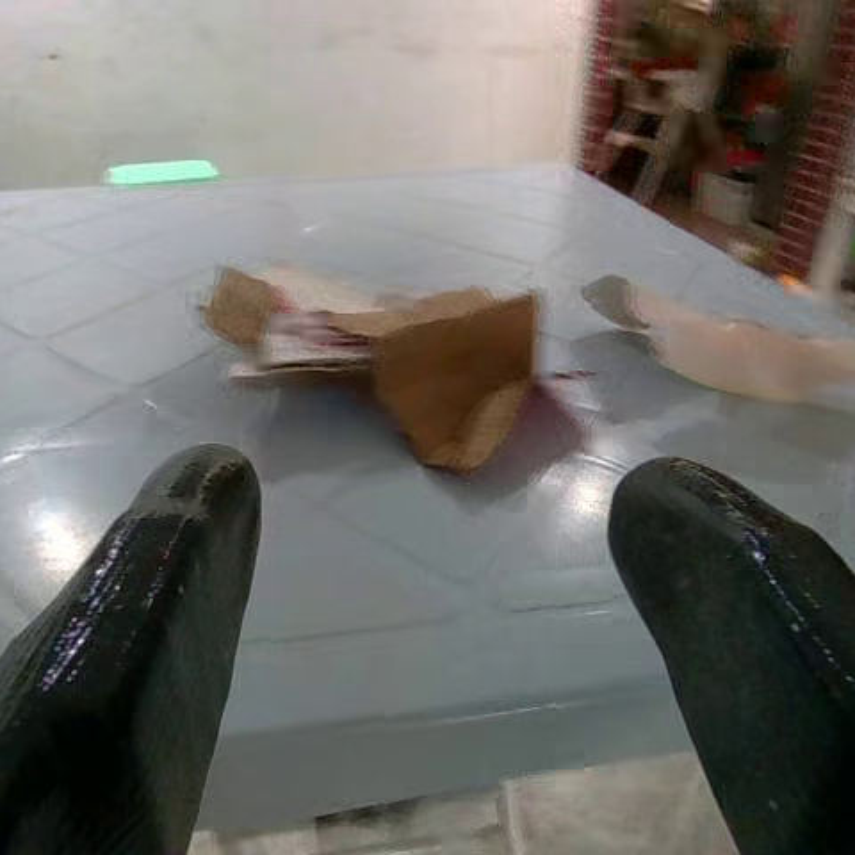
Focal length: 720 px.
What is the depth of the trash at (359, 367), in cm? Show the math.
True span ≈ 14.0 cm
Edges: (250, 355), (530, 387)
Apparent span = √((530 - 250)² + (387 - 355)²) = 282 px
Depth = focal length · true span / apparent span = 720 · 14.0 / 282 = 35.7 cm
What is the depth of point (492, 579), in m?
0.26
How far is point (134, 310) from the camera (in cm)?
49.1
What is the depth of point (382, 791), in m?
0.21
